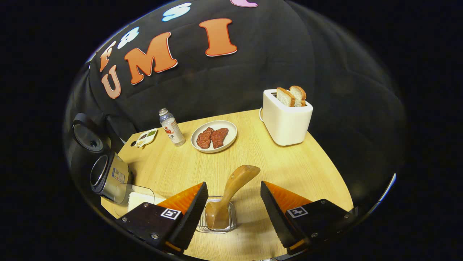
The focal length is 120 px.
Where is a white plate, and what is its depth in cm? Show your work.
Position in the image: (217, 124)
Edges: (191, 142), (237, 131)
Span in the image = √((237 − 191)² + (142 − 131)²) = 47 px
True span ≈ 19.7 cm
Distance = focal length × true span / span in the image = 120 × 19.7 / 47 = 50.3 cm
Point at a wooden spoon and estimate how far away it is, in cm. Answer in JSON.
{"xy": [245, 169], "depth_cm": 13.1}
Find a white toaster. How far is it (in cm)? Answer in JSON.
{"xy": [287, 120], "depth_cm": 29.7}
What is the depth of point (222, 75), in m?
0.527
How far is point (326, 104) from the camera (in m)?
0.520
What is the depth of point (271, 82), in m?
0.559
